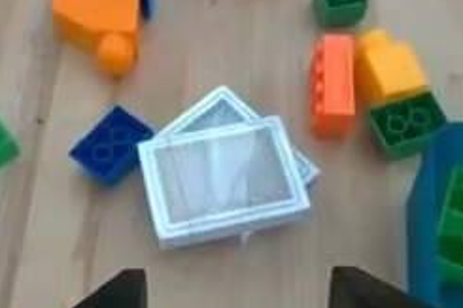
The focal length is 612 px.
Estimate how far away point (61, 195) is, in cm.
40.2
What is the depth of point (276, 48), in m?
0.449
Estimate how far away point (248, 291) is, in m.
0.370
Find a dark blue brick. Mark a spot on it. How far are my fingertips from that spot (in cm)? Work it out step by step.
Where the fingertips would meet: pixel (234, 291), depth ≈ 10.9 cm
Dark blue brick: pixel (112, 142), depth ≈ 39.5 cm
Forward = object depth - fingertip depth = 39.5 - 10.9 = 28.6 cm
Right of the fingertips ≈ -5.1 cm
Down from the fingertips ≈ -4.8 cm
Total distance = √(forward² + right² + down²) = √(28.6² + (-5.1)² + (-4.8)²) = 29.4 cm
